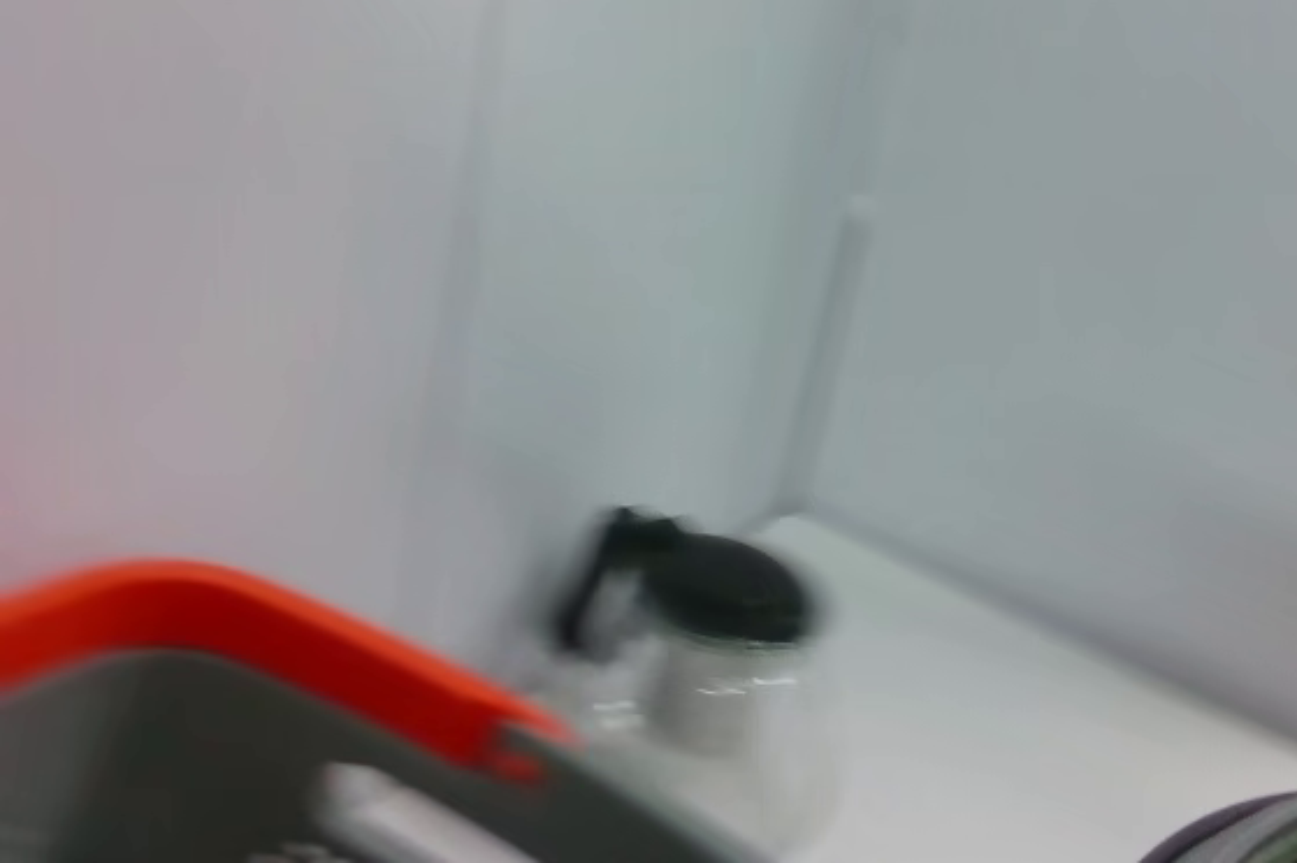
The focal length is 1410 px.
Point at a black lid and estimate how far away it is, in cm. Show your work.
Pixel: (713, 585)
Endpoints: (647, 577), (812, 601)
Apparent span = sqrt((812 - 647)^2 + (601 - 577)^2) = 167 px
Actual span ≈ 7.4 cm
Depth = focal length * actual span / apparent span = 1410 * 7.4 / 167 = 62.5 cm
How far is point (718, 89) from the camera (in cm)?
68.7
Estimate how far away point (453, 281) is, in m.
0.55
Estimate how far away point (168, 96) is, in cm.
40.4
